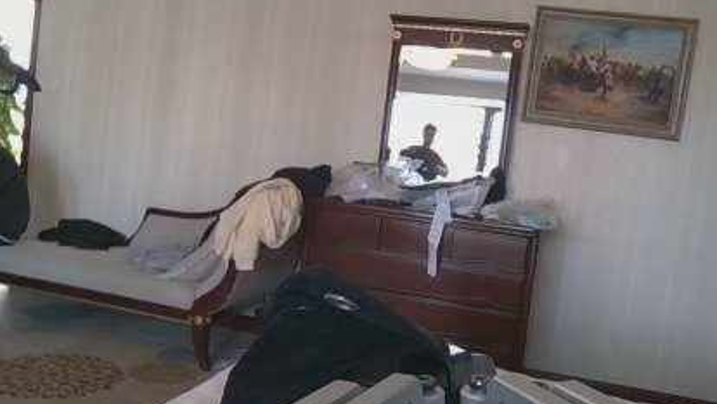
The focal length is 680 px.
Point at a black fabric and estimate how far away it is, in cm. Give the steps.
Pixel: (87, 234)
Opposite edges: (40, 234), (120, 234)
Apparent size = 120 − 40 = 80 px
Real size ≈ 46.4 cm
Distance = focal length × real size / apparent size = 680 × 46.4 / 80 = 394.4 cm
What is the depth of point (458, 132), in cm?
370.0
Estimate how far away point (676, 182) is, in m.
3.49
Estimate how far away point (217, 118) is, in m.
4.10
